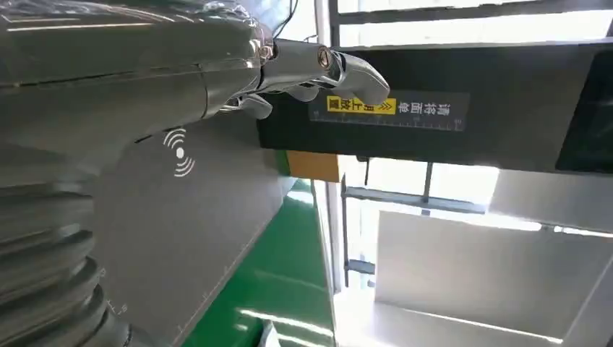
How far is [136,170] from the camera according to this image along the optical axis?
29.8 centimetres

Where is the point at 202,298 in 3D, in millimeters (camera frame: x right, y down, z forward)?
(-147, 165, 414)

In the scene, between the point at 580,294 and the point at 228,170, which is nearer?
the point at 228,170

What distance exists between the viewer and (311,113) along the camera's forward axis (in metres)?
0.446

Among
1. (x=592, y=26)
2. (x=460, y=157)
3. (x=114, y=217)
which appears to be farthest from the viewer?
(x=592, y=26)

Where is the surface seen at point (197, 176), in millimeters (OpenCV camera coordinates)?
(-141, 1, 384)

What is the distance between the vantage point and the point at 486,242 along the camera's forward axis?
9.697 feet

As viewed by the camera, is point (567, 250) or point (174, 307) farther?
point (567, 250)

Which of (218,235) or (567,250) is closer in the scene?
(218,235)

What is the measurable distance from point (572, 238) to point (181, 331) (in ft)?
10.787

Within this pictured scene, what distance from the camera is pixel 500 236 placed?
2877 mm

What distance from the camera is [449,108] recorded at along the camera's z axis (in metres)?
0.374

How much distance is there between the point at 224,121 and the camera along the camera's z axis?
427 mm

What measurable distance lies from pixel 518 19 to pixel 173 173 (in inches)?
117.53

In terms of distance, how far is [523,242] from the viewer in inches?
110.50

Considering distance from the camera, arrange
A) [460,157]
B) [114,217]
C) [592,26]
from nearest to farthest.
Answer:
[114,217] → [460,157] → [592,26]

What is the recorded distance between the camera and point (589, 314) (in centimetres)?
281.1

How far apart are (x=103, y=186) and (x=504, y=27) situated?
9.981ft

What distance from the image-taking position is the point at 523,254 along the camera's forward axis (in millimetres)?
2855

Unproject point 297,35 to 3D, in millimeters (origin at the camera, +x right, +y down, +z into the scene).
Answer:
(-32, -316, 698)

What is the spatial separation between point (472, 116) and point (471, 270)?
330.6 centimetres

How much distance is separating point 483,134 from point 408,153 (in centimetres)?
9.2

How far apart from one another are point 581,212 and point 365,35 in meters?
2.391
